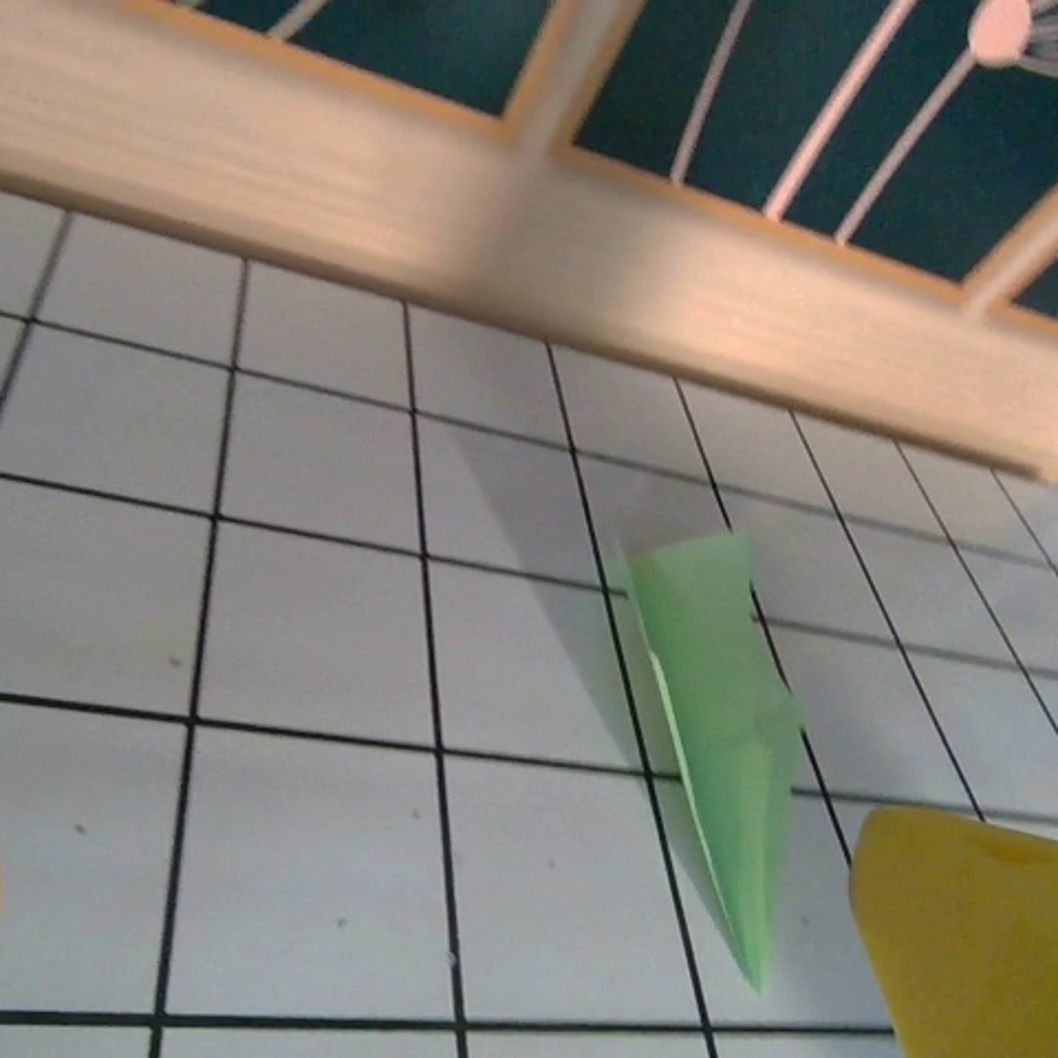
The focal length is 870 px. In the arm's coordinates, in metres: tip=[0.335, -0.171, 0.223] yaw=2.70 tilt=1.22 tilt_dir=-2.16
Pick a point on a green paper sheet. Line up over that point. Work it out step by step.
Green paper sheet: at (732, 715)
Spot straight below the gripper: below the image
Offset right in the image: about 0.240 m
Offset up in the image: about 0.174 m
Image right, in the arm's axes = (cos(yaw), sin(yaw)) = (cos(2.70), sin(2.70)) = (-0.904, 0.427)
Image up, in the arm's axes = (-sin(yaw), cos(yaw)) = (-0.427, -0.904)
Move = offset right * image right + offset up * image up = 0.240 * (-0.904, 0.427) + 0.174 * (-0.427, -0.904) = (-0.291, -0.055) m
New position = tip + move = (0.335, -0.171) + (-0.291, -0.055) = (0.044, -0.226) m
Distance to move = sqrt((-0.291)^2 + (-0.055)^2) = 0.296 m
Lined up before the move (within 0.02 m)? 0.296 >= 0.02, so no
